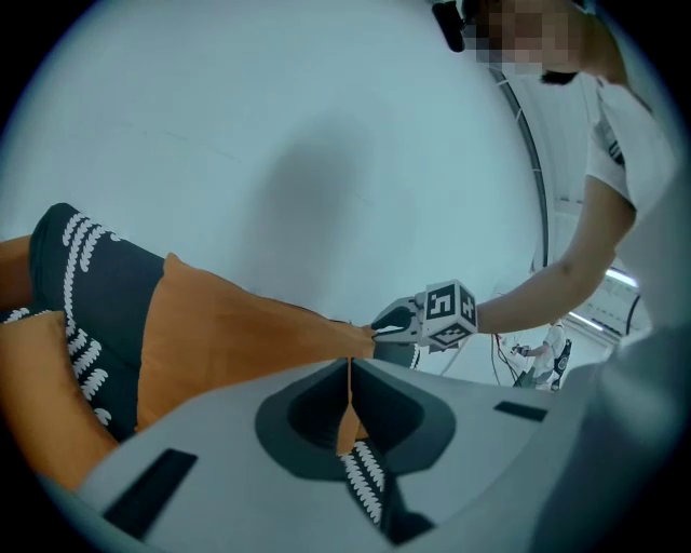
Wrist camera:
[INFO] measured depth of the spot at pixel (x=233, y=239): 34.5 cm.
[INFO] the spot at pixel (x=397, y=137)-the spot at pixel (x=422, y=174) closer to camera: The spot at pixel (x=397, y=137).
[INFO] distance camera to the spot at pixel (x=357, y=228): 44.9 cm.
[INFO] the spot at pixel (x=441, y=292) camera depth: 23.3 cm.
